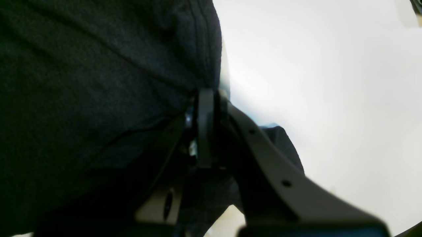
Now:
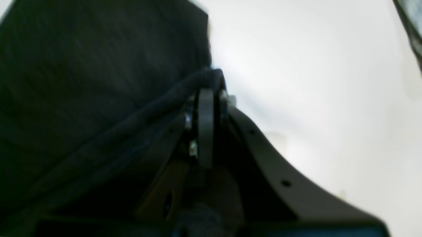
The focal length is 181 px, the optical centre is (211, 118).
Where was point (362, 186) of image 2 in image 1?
[347, 107]
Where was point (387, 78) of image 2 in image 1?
out of view
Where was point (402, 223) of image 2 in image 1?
[384, 145]
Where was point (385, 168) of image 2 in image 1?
[371, 87]
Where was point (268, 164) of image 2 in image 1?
on the gripper
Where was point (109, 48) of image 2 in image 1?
out of view
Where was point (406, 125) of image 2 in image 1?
[395, 41]
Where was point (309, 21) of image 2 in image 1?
out of view
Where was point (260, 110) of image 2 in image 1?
[243, 22]
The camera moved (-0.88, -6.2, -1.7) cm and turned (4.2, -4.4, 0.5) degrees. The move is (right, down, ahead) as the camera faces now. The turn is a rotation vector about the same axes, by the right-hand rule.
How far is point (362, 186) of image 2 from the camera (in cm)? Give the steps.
Same point in image 1: (347, 107)
Lens distortion: small
Corrected for the turn = (347, 107) rotated by (-4.2, 4.4, -0.5) degrees = (370, 119)
Disparity in y = 119 - 186 = -67 px
Pixels from centre = 119 - 118 = 1 px
Depth = (focal length × move down - pixels from centre × move ahead) / disparity = (181 × (-6.2) - 1 × (-1.7)) / (-67) = (-1122.2 - (-1.7)) / (-67) = -1120.5 / (-67) = 16.7 cm
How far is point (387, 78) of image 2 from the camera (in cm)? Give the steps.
Same point in image 1: out of view, so can't triangulate
Estimated depth ≈ 15.9 cm
